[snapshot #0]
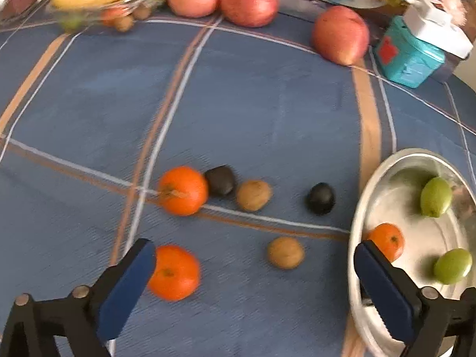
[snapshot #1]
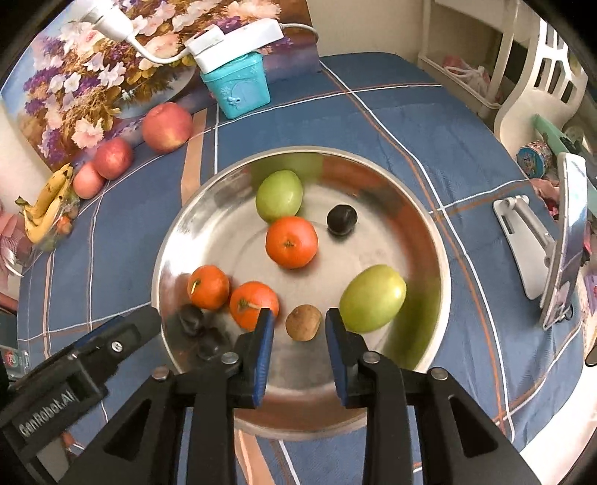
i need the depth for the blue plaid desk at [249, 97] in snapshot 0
roughly 237 millimeters
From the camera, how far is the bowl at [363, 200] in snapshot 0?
roughly 181 millimeters
